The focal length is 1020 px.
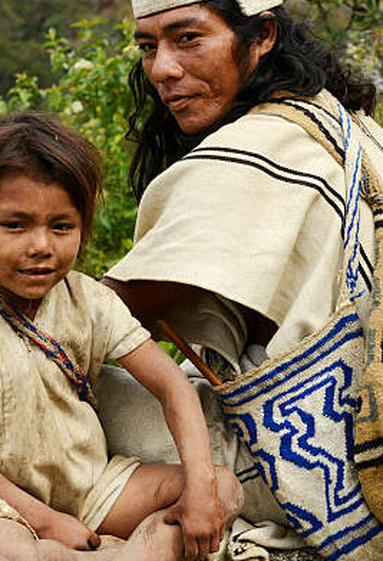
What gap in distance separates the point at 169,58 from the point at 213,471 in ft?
3.42

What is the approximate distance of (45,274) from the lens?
2.11m

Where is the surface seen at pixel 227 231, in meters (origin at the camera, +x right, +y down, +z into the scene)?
(0.08, -0.11, 2.26)

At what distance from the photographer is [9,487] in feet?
6.86

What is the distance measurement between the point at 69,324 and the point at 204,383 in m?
0.46

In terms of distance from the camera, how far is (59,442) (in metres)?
2.20

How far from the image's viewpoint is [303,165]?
2346 mm

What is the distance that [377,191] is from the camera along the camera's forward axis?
2.39m

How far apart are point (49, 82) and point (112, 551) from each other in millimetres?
23834

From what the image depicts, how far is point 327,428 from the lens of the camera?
223 cm

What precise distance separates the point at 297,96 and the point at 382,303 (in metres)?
0.64

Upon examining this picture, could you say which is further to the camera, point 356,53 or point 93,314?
point 356,53

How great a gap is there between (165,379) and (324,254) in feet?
1.49

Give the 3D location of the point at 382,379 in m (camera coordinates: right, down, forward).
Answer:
(0.39, 0.20, 2.10)

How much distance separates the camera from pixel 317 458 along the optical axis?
223cm

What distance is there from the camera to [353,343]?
2231 mm

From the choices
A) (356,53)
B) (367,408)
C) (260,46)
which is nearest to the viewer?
(367,408)

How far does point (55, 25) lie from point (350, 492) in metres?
29.9

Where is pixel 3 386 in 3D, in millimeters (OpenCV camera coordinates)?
(-388, 219, 2101)

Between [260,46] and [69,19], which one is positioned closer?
[260,46]

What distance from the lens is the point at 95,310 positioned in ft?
7.52

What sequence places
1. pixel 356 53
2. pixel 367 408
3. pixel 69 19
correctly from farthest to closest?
pixel 69 19 → pixel 356 53 → pixel 367 408

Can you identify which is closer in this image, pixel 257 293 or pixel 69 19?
pixel 257 293
